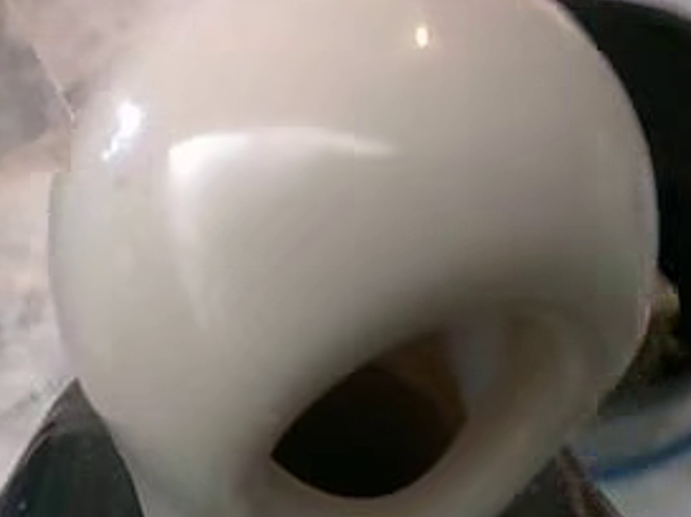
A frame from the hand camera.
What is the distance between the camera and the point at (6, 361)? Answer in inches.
About 35.4 inches
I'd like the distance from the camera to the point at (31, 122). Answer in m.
About 1.020 meters
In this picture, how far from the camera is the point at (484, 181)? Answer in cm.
About 7.8 centimeters
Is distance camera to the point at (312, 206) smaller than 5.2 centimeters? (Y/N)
N
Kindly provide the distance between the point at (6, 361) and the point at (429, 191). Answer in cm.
About 88.6 centimeters
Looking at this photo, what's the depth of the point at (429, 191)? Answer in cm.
About 7.7 centimeters
